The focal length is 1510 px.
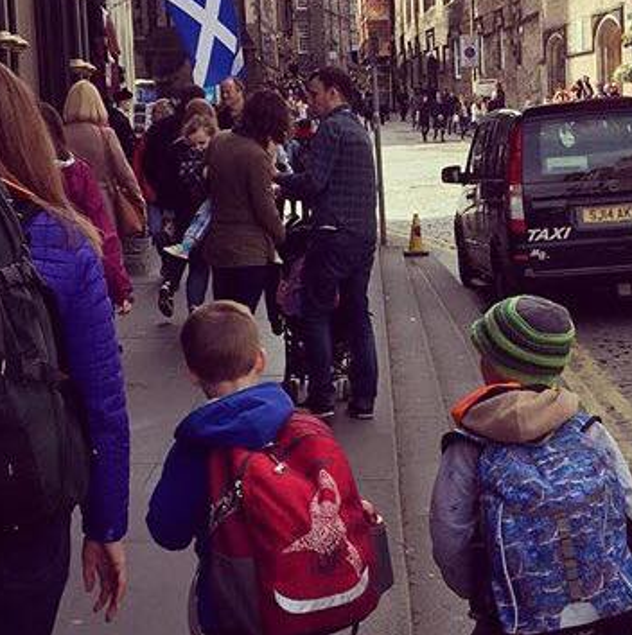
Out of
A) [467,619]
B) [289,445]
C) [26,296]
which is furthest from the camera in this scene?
[467,619]

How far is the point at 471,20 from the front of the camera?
78.1 m

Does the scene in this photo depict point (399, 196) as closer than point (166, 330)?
No

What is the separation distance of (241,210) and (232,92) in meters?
4.35

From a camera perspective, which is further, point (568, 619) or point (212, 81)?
point (212, 81)

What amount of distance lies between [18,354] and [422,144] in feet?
171

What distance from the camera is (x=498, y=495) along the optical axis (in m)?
3.05

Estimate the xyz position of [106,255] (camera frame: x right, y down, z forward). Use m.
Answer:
(-1.11, -0.33, 8.08)

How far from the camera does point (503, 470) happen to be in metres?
3.05

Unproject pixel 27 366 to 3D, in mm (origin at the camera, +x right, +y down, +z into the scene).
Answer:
(-488, 84, 2594)

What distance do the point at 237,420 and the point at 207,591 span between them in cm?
41

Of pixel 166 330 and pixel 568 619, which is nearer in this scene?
pixel 568 619

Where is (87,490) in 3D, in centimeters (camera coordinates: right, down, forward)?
(-43, 33, 288)

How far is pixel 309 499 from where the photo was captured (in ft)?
10.1

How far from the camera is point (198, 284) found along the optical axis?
10.8 metres

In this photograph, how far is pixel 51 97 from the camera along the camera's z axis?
14.9 metres

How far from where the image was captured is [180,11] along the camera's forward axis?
40.0 feet

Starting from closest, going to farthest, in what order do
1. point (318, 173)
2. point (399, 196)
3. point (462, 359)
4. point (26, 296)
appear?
1. point (26, 296)
2. point (318, 173)
3. point (462, 359)
4. point (399, 196)

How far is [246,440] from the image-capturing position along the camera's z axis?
306cm

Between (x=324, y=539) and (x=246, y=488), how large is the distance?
20cm

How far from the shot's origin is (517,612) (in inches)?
120

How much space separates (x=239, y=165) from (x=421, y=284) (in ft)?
23.4

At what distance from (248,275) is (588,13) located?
50009 millimetres
